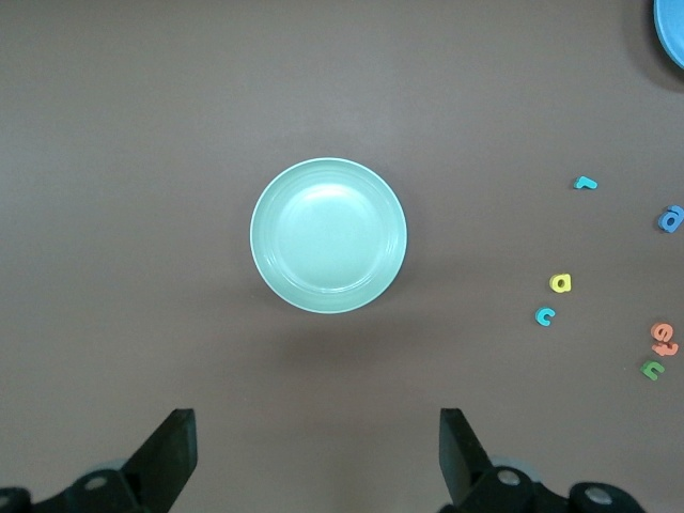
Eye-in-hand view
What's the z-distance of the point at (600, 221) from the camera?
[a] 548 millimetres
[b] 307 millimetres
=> a
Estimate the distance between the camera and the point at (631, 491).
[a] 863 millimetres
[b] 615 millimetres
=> b
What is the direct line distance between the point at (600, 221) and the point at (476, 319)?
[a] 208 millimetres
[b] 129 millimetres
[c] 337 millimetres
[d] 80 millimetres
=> a
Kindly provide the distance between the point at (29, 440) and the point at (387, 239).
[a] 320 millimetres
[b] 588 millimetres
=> b
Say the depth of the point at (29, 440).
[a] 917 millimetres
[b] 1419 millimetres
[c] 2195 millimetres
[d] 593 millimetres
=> d
